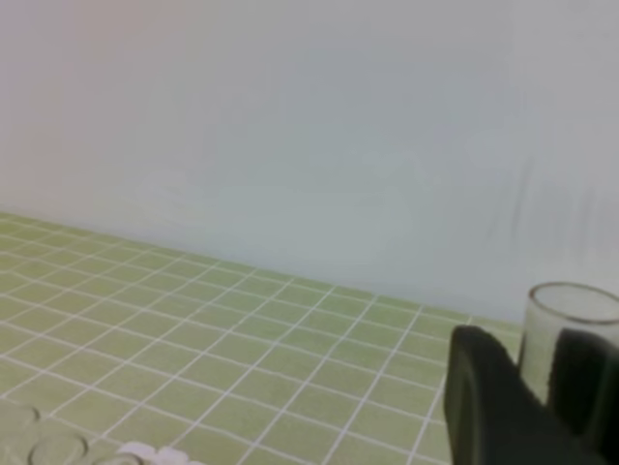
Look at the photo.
The camera is separated from the point at (270,367) by 471 millimeters.
The z-distance from the camera to the point at (242,371) is 464 millimeters.
In camera coordinates, the point at (585,67) has a depth of 470 millimeters.
